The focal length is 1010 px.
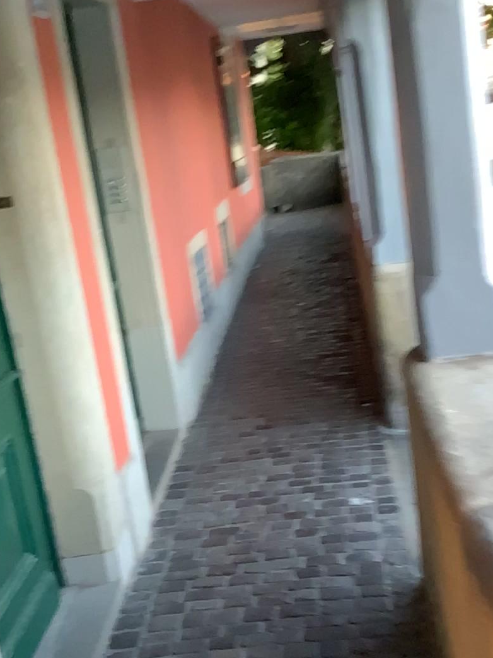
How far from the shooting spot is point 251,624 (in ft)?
9.42

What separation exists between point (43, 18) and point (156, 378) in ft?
6.55

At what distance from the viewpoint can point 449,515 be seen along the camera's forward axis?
1.77 metres

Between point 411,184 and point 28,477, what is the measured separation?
145cm

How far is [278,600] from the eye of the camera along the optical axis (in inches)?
118

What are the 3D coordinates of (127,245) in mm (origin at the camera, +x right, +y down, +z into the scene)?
(-532, -369, 4622)

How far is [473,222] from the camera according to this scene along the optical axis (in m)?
2.60

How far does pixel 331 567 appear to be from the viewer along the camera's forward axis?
125 inches

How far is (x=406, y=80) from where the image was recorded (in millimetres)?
2525

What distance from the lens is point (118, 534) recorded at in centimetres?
329

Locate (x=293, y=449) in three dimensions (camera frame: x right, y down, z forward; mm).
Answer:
(205, 526, 4379)

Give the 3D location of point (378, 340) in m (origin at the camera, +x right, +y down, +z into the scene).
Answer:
(0.61, 0.05, 4.62)

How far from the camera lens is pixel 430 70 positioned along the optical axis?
251 centimetres

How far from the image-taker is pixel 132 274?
463 centimetres
